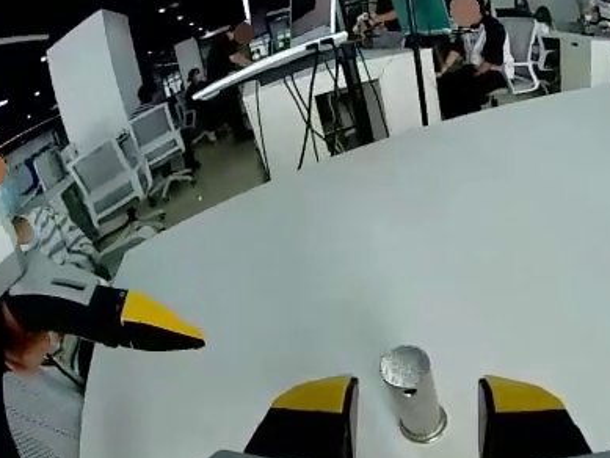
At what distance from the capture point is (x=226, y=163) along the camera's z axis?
11.310 feet

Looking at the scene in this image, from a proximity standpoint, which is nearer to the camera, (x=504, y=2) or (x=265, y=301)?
(x=265, y=301)

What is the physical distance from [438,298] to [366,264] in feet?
0.242

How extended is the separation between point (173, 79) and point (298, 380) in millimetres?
4890

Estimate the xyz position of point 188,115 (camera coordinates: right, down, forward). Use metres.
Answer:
(-1.693, -1.526, 4.250)

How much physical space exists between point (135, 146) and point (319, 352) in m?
3.037

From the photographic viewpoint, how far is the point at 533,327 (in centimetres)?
16.4

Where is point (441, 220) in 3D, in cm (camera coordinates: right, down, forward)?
(12.5, -0.8, 28.8)

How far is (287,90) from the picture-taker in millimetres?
1823

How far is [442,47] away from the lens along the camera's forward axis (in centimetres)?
193.3

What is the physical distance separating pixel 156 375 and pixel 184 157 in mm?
3639

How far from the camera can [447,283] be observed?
0.735 feet

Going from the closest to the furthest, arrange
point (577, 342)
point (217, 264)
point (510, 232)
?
point (577, 342) < point (510, 232) < point (217, 264)

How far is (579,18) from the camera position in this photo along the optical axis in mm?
2612

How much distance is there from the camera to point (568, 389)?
0.121 m

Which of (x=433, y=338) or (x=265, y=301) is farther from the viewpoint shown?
(x=265, y=301)

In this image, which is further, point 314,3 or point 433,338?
point 314,3

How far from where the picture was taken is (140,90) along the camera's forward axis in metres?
3.414

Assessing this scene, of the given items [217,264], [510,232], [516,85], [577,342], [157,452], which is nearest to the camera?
[577,342]

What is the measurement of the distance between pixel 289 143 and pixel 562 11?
4374 millimetres

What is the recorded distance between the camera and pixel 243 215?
1.416 ft

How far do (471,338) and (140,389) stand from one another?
26.5 cm

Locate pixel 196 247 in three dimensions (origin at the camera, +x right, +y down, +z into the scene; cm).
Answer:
(-13.8, 2.2, 40.5)
